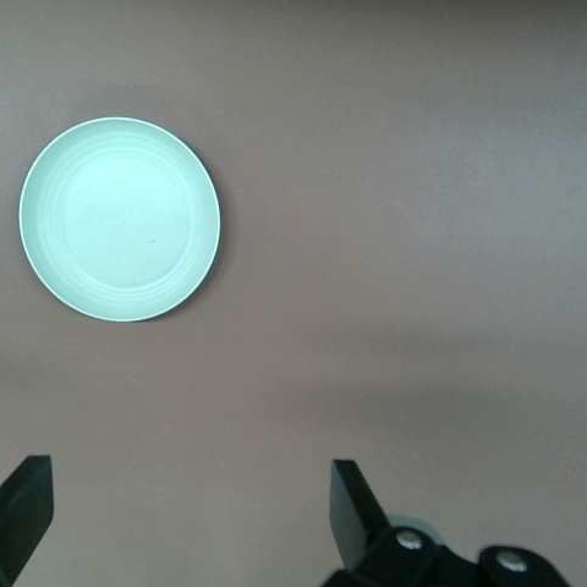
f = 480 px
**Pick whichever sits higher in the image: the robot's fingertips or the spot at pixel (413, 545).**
the robot's fingertips

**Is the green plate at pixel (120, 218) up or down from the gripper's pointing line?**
up

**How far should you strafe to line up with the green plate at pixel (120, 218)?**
left: 10.8 cm

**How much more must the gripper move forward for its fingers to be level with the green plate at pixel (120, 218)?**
about 39.9 cm

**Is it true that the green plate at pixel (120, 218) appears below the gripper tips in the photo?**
no

